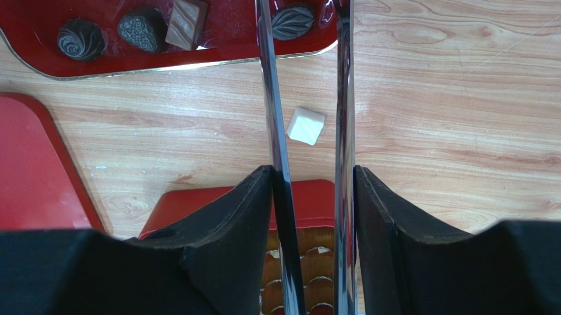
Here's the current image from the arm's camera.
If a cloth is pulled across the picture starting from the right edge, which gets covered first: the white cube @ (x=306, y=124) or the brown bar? The white cube.
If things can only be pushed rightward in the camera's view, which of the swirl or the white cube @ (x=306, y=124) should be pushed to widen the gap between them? The white cube.
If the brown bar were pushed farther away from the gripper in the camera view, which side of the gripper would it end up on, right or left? Left.
